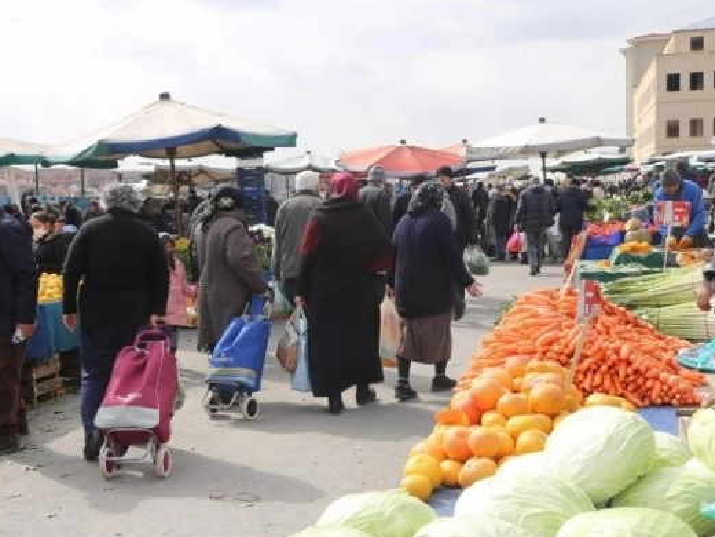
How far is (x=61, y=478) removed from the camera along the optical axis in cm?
563

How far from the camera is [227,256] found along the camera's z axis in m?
7.62

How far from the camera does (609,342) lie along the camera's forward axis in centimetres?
482

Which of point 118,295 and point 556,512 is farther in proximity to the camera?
point 118,295

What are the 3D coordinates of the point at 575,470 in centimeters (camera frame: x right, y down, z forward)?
(59, 55, 237)

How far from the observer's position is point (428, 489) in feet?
10.1

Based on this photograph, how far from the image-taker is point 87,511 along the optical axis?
501cm

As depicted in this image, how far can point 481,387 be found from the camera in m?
3.77

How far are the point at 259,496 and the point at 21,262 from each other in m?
2.41

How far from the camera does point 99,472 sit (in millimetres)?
5738

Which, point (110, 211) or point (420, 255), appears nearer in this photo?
point (110, 211)

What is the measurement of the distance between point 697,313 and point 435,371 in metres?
2.50

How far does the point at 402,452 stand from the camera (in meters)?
6.07

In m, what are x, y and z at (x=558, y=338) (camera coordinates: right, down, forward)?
(1.14, 0.40, 4.95)

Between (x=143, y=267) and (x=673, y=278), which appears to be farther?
(x=673, y=278)

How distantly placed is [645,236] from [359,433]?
6.25m

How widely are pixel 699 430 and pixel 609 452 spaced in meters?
0.24

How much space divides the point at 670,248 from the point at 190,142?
576 centimetres

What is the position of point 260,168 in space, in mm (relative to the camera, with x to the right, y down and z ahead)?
(-2252, -2312, 19773)

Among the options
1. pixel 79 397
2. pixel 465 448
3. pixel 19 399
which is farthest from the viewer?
pixel 79 397

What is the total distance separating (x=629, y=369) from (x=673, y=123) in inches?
2964

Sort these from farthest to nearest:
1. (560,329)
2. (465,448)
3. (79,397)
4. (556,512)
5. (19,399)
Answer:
(79,397) > (19,399) > (560,329) > (465,448) > (556,512)

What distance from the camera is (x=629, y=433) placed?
94.5 inches
